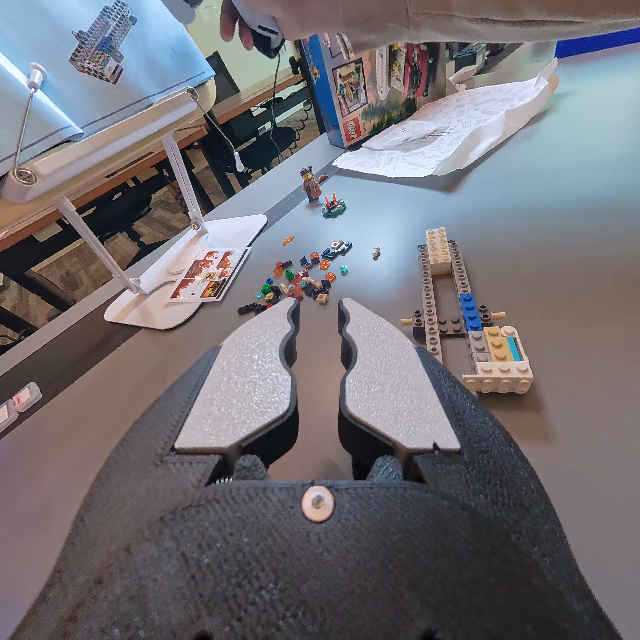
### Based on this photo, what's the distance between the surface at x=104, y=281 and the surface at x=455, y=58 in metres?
2.871 m

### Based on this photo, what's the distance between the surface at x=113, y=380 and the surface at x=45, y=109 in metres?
0.230 m

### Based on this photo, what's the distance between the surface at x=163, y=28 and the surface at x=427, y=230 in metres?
0.338 m

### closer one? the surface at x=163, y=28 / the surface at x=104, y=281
the surface at x=163, y=28

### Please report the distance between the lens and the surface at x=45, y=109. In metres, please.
0.207 m

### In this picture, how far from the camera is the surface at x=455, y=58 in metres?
0.632 m

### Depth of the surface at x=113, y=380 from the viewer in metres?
0.268 m

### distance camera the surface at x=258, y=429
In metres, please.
0.067 m

